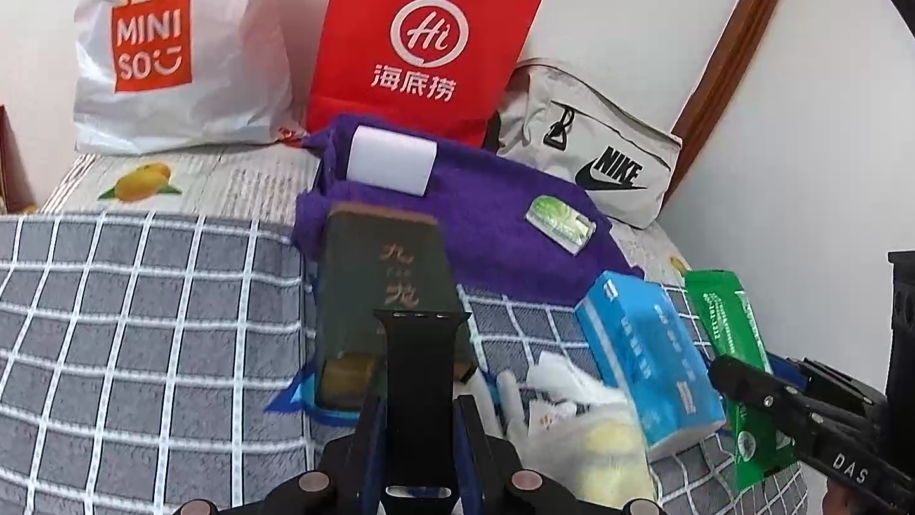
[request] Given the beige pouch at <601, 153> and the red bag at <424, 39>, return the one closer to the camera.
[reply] red bag
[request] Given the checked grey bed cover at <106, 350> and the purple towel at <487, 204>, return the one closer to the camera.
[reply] checked grey bed cover
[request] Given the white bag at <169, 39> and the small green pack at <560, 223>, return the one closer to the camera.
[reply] white bag
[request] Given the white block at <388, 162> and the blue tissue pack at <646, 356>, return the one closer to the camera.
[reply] blue tissue pack
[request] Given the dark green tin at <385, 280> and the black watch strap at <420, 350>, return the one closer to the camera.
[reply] black watch strap
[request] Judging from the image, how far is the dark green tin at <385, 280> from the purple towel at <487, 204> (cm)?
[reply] 25.5
